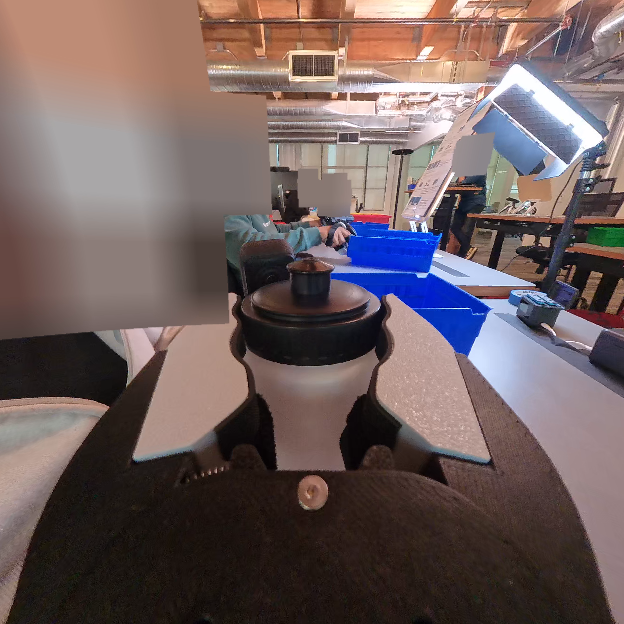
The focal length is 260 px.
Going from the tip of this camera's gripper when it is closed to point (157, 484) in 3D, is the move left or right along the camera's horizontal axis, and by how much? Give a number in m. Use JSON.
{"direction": "left", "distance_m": 0.030}

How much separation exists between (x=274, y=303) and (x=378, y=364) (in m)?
0.053

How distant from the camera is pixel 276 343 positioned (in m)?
0.107

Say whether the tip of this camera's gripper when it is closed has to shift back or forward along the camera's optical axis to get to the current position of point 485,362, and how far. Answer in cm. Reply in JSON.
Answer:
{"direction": "forward", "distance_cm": 29.4}

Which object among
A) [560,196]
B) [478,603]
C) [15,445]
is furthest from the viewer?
[560,196]

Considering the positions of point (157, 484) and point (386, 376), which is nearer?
point (157, 484)

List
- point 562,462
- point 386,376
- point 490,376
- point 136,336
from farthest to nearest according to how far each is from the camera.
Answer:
point 490,376
point 562,462
point 136,336
point 386,376

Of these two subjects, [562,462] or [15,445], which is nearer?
[15,445]

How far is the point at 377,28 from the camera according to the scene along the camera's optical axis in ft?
12.716

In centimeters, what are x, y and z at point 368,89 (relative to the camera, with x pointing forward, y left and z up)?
(402.4, -87.2, 342.5)

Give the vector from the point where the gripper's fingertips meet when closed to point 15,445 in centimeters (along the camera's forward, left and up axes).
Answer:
(1.1, 17.5, -8.8)

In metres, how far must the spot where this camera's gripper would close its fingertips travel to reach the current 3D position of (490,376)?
0.393

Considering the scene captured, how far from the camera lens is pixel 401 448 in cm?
6.6

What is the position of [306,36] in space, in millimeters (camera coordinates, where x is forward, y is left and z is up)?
(4042, 78, 4248)

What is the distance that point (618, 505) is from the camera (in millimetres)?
232

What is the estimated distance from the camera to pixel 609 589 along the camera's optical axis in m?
0.181

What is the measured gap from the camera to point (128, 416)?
6.8cm

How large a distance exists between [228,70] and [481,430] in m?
5.278

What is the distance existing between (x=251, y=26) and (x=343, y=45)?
4.289 feet

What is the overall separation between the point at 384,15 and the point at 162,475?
5.681 m

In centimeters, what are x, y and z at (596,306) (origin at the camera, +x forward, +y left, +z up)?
(188.3, -204.8, 4.1)

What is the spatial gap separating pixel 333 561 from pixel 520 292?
86.8 centimetres

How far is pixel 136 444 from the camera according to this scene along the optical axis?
6.2 cm

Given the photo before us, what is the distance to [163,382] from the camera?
0.077m

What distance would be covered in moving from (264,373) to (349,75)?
496.2 centimetres

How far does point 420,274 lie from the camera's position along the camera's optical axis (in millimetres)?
834
